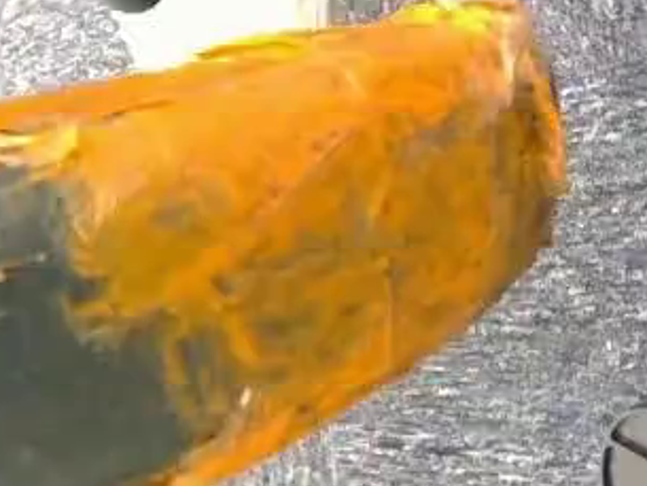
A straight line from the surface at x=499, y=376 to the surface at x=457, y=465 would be 7.4 centimetres long.
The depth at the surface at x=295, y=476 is 72.7 centimetres.
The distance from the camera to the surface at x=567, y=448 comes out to 57.9 centimetres.
